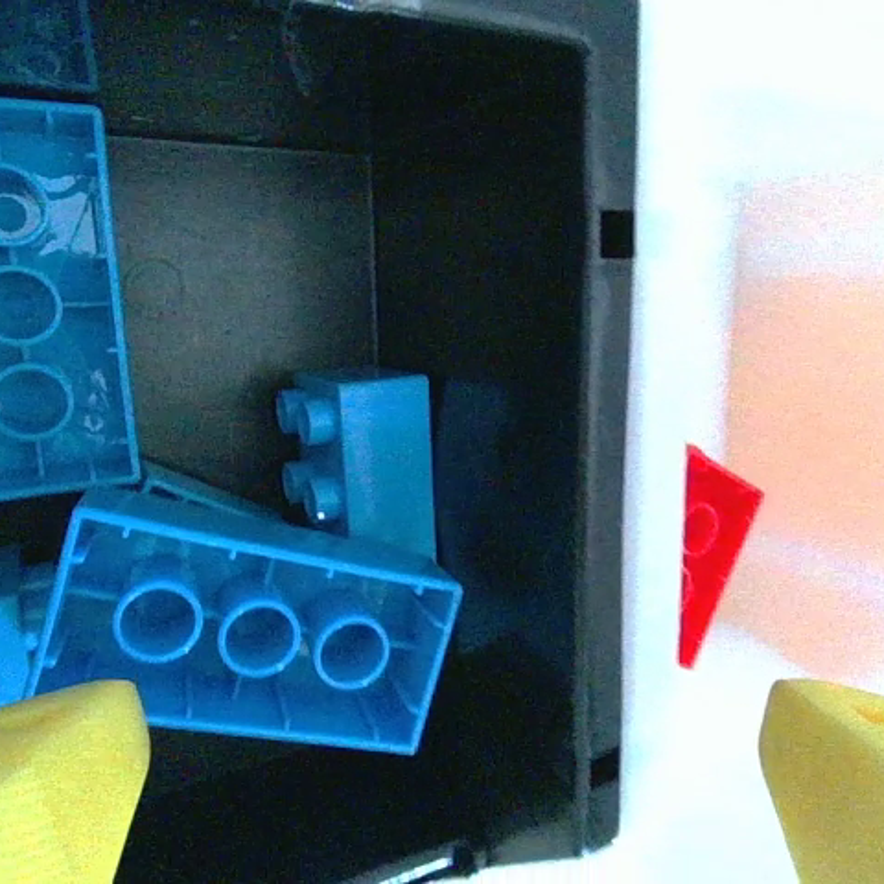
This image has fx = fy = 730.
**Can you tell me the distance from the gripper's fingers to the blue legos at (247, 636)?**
48 mm

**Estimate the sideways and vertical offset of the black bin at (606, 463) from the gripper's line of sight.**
right: 25 mm, up: 19 mm

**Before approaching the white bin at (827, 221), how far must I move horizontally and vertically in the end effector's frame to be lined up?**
right: 106 mm, up: 40 mm

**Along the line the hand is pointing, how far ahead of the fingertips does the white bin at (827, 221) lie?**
141 mm

